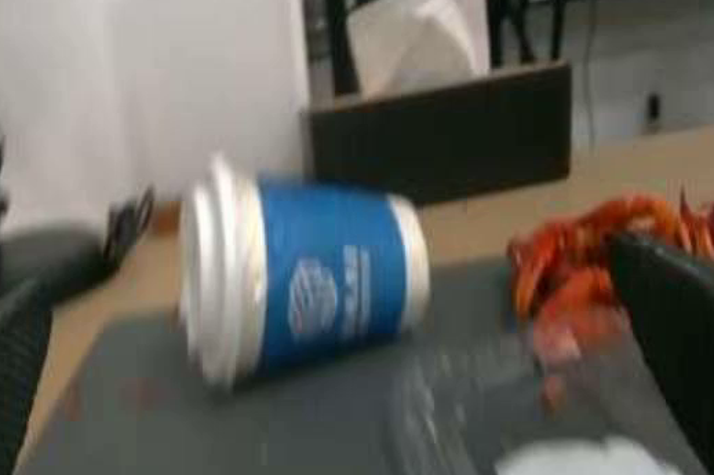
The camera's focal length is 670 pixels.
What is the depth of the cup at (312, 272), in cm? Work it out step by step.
True span ≈ 12.9 cm
Edge pixels: (182, 272), (427, 272)
Span in pixels = 427 - 182 = 245 px
Depth = focal length * true span / span in pixels = 670 * 12.9 / 245 = 35.3 cm
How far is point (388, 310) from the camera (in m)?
0.35
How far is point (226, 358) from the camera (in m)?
0.32
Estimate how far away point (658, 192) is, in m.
0.53
